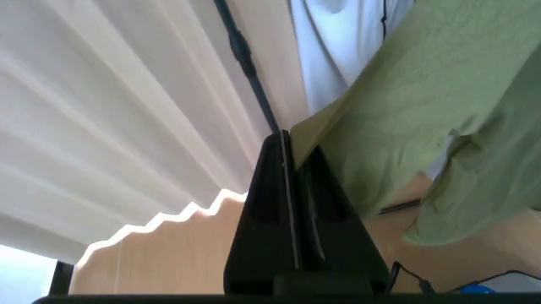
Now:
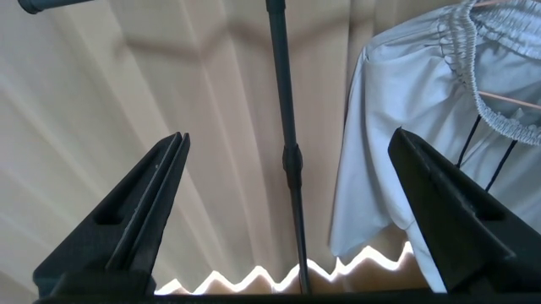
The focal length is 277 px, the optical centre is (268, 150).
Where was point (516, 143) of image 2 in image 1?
out of view
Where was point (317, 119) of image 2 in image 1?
[263, 11]
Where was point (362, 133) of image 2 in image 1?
[306, 15]
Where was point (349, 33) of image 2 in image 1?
out of view
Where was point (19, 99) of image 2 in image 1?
out of view
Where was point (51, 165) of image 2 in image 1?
[45, 112]
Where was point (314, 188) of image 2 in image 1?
[283, 85]
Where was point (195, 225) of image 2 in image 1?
[189, 144]
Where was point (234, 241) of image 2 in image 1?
[230, 155]
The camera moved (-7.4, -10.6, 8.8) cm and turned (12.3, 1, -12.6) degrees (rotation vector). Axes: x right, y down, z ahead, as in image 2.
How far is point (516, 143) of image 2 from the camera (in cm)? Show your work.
In image 1: out of view, so can't triangulate
Depth: about 38.2 cm
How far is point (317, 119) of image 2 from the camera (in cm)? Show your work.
In image 1: (263, 11)
Lens distortion: small
Without the rotation = (263, 11) rotated by (-12.3, -1, 12.6) degrees = (281, 80)
Shift in y = 80 - 119 = -39 px
Pixels from centre = 80 - 150 = -70 px
Depth = (focal length * move down - pixels from centre * move ahead) / shift = (277 * (-10.6) - (-70) * 8.8) / (-39) = (-2936.2 - (-616)) / (-39) = -2320.2 / (-39) = 59.5 cm
